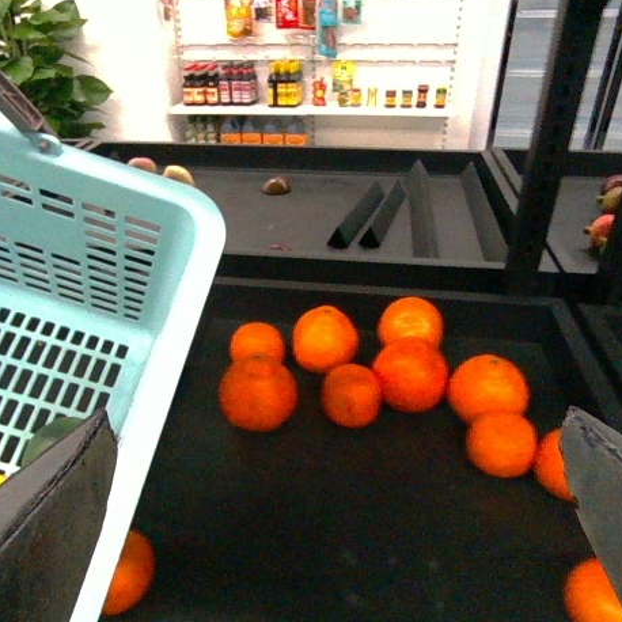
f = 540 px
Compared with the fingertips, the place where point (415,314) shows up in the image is higher.
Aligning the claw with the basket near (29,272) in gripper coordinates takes 9 in to the left and 5 in down.
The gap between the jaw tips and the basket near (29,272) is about 16 in.
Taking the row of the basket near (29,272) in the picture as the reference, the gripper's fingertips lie below it.
